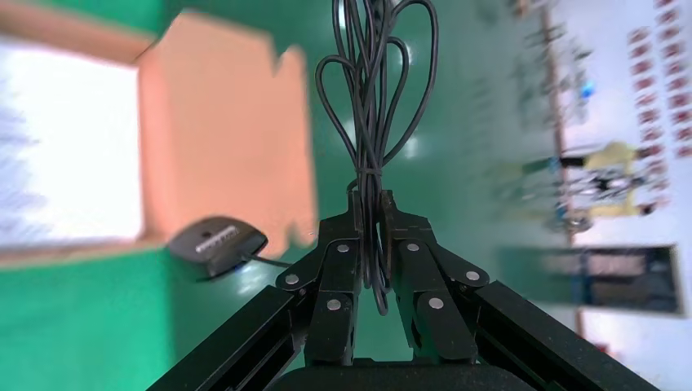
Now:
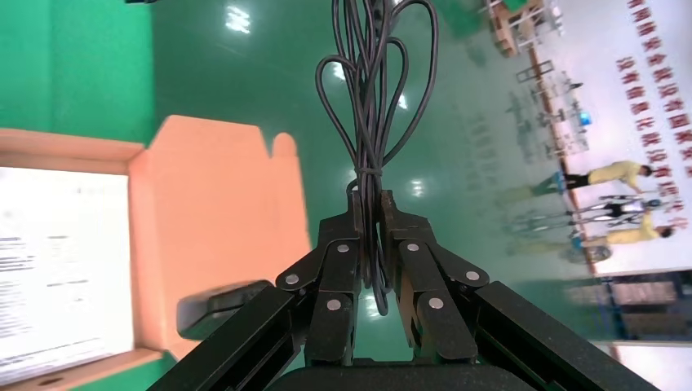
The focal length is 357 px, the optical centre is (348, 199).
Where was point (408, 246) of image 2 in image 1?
on the gripper
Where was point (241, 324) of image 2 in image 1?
on the gripper
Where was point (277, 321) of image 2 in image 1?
on the gripper
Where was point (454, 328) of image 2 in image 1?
on the gripper
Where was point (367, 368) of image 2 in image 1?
on the gripper
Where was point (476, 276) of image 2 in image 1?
on the gripper
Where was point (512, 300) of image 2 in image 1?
on the gripper
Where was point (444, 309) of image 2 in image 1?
on the gripper
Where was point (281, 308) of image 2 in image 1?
on the gripper
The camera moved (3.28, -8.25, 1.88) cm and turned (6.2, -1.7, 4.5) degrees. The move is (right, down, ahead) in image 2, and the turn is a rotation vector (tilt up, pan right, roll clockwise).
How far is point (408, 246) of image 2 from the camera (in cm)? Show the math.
Match in image 1: it moves with the camera, so can't triangulate
Estimated depth ≈ 11.4 cm
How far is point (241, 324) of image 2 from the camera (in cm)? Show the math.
Match in image 1: it moves with the camera, so can't triangulate
Estimated depth ≈ 8.4 cm
